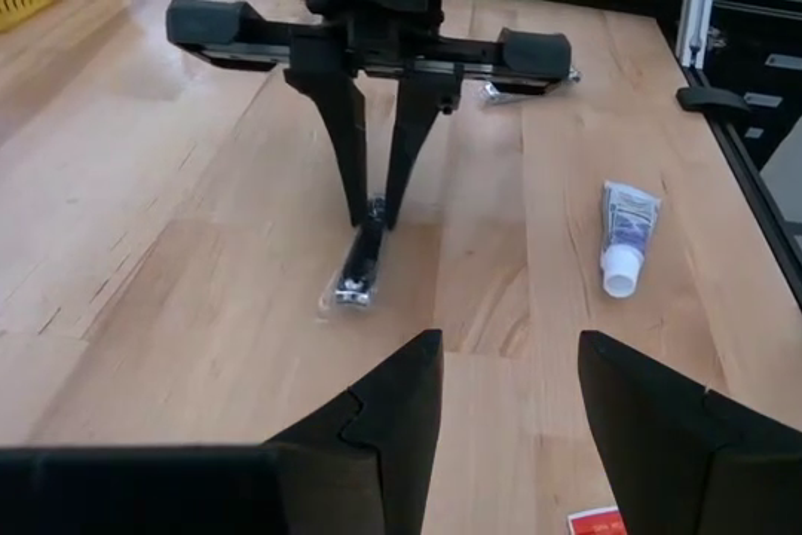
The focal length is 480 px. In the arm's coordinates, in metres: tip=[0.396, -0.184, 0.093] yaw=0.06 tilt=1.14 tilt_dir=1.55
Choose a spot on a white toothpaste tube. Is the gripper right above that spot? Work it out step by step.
White toothpaste tube: at (630, 205)
Spot straight below the gripper: (458, 501)
Offset right in the picture: about 0.095 m
Offset up in the picture: about 0.160 m
Picture right, in the arm's axes = (cos(yaw), sin(yaw)) = (cos(0.06), sin(0.06)) = (0.998, 0.060)
Picture up, in the arm's axes = (-sin(yaw), cos(yaw)) = (-0.060, 0.998)
Move = offset right * picture right + offset up * picture up = 0.095 * (0.998, 0.060) + 0.160 * (-0.060, 0.998) = (0.085, 0.165) m
Target = tip + move = (0.396, -0.184) + (0.085, 0.165) = (0.481, -0.019) m
Length of the move = sqrt(0.085^2 + 0.165^2) = 0.186 m
Lined up (within 0.02 m)? 0.186 >= 0.02, so no
